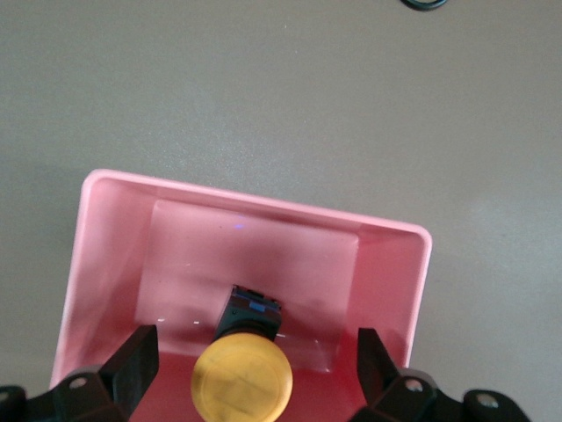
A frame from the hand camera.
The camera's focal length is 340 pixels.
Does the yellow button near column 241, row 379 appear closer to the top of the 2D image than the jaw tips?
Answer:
no
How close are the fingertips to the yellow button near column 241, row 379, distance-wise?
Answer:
3.7 cm
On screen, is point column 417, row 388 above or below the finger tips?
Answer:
below
